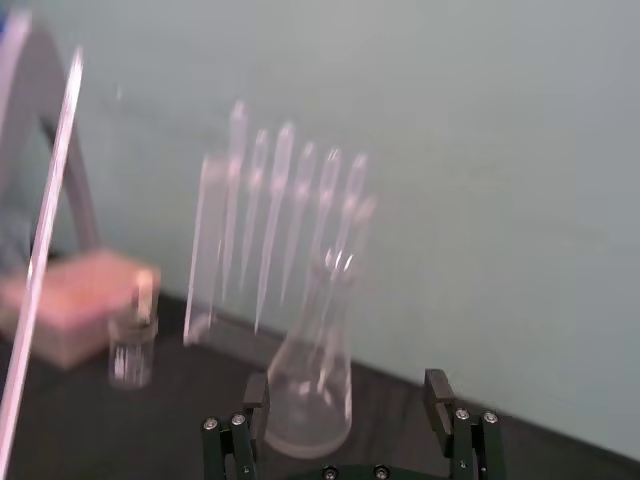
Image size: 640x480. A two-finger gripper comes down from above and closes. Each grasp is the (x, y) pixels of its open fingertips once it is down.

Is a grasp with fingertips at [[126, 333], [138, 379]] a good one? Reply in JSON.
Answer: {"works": true}

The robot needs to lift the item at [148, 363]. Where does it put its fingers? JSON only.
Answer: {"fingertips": [[94, 357], [167, 352]]}

